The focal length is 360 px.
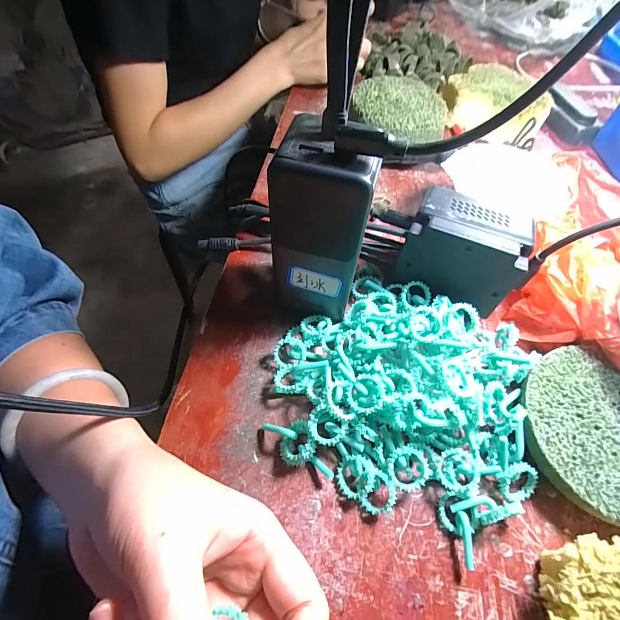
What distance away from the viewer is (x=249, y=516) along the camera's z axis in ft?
0.54

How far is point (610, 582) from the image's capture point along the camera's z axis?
0.537ft

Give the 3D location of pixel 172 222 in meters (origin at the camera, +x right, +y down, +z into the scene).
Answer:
(-0.244, -0.155, 0.631)

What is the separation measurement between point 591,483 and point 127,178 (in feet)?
5.89

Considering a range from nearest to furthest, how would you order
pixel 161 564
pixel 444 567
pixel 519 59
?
pixel 161 564
pixel 444 567
pixel 519 59

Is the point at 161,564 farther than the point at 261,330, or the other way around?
the point at 261,330

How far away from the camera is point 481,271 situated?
24.3cm

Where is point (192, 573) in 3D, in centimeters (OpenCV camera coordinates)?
(-4.6, 10.2, 13.8)

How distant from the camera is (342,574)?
0.19 meters

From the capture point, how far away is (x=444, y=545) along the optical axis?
0.651ft

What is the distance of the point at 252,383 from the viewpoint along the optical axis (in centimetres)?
24.5

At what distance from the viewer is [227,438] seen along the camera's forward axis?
0.735 feet

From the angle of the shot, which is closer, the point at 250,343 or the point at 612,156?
the point at 250,343

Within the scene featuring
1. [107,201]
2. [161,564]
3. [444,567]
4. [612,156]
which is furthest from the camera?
[107,201]

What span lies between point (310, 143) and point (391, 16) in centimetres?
70.2

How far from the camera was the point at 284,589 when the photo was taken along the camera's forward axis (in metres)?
0.15

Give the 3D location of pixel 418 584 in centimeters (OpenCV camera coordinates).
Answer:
(5.7, 14.5, 18.8)

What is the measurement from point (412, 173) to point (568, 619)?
1.226 ft

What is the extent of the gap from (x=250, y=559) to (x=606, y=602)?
16.2 cm

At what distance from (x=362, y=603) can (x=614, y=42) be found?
0.83 meters

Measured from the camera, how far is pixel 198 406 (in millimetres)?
234

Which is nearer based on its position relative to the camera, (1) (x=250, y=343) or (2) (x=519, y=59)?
(1) (x=250, y=343)
